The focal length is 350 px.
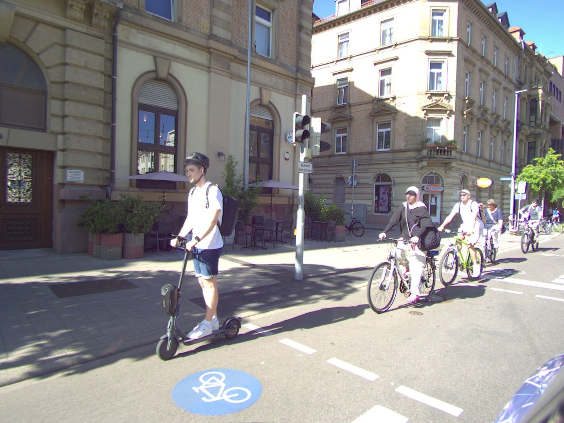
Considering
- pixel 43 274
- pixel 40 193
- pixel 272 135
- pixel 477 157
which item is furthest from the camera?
pixel 477 157

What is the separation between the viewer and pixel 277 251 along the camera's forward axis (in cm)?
1006

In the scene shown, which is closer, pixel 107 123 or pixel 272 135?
pixel 107 123

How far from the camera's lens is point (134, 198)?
27.2 ft

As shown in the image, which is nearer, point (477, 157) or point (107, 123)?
point (107, 123)

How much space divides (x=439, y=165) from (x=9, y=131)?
24.5 m

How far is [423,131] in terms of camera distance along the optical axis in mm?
25010

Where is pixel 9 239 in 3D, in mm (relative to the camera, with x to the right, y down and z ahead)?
(-6724, 662, 8169)

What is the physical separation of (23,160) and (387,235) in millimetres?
8758

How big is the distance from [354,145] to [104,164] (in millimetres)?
21700

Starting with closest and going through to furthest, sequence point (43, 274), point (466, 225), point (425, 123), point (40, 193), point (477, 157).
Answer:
point (43, 274), point (466, 225), point (40, 193), point (425, 123), point (477, 157)

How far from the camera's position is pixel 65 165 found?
8541mm

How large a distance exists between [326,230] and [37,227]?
924 centimetres

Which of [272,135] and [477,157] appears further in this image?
[477,157]

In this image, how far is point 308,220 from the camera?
563 inches

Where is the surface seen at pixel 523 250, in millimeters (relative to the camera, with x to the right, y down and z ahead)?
(8406, 1313, 12937)

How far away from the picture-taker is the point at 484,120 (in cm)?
2848

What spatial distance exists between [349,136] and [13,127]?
2364 cm

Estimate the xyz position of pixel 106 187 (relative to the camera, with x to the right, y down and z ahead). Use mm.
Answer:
(-4807, -625, 9252)

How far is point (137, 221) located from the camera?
815 centimetres

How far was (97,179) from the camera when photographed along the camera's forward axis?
29.3ft

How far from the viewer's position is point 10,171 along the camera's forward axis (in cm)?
814

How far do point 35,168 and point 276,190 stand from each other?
7.96 metres
